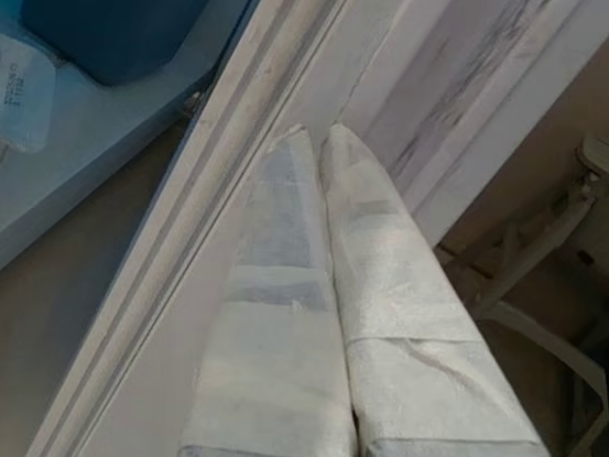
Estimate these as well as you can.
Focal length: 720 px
How far off is the door @ <232, 115> from whoever took this picture in inches?
approximately 5.9 inches

Measured from the camera, is the spot at <147, 66> farther than the spot at <590, 202>? Write 1 for yes and 0 for no.
0

Would the spot at <123, 51> be more than 9.9 inches from the camera in this shot? Write 1 for yes and 0 for no.
1

what depth is the spot at <63, 229> at
In inches, please.
approximately 14.4 inches

What's the distance to the spot at <383, 128> from the camera position in inches?
approximately 5.9 inches

What's farther from the viewpoint: the spot at <124, 118> or the spot at <479, 290>?
the spot at <479, 290>

Estimate how far the spot at <383, 128> lies from the door @ <232, 115> in the physical scene. In inches, please.
approximately 1.2 inches

Estimate how far the spot at <63, 229> lies from the spot at <147, 66> in the physical scene. In inches, please.
approximately 4.4 inches

